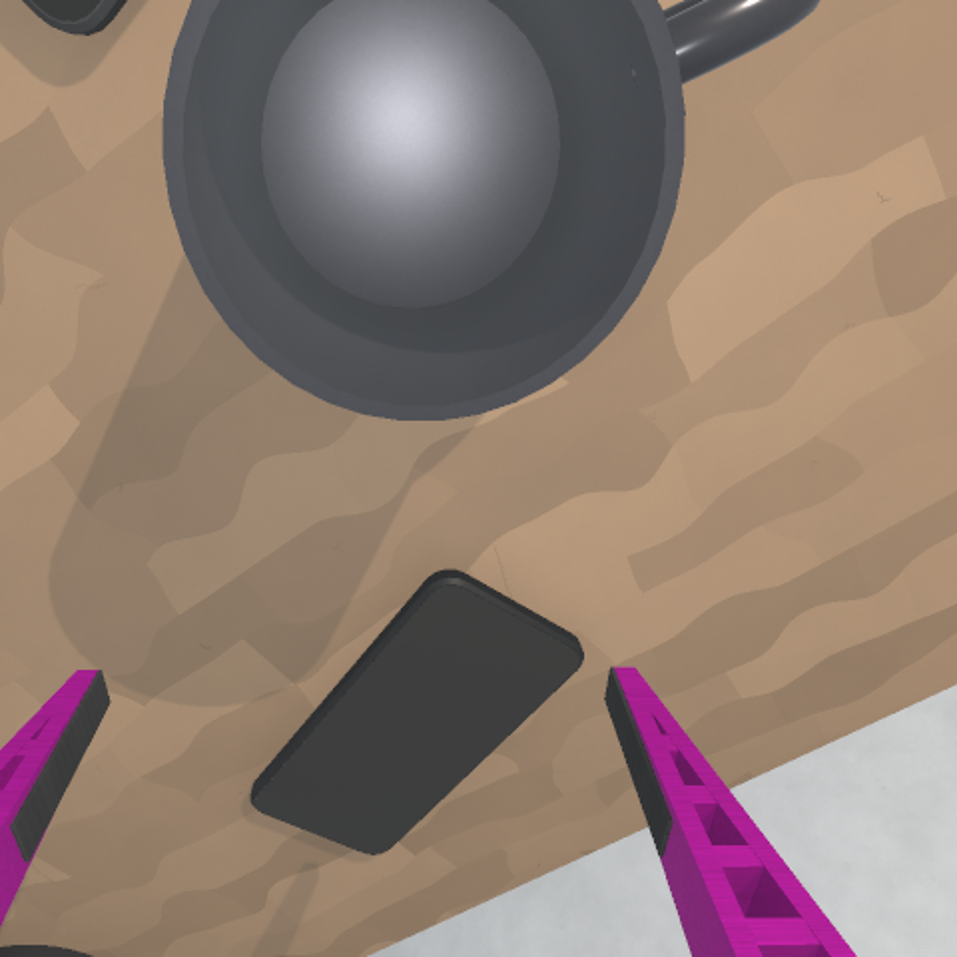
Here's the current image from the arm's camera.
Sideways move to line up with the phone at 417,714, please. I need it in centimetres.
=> right 1.4 cm
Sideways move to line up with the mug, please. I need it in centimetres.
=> right 1.8 cm
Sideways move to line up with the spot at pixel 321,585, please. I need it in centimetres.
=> left 2.0 cm
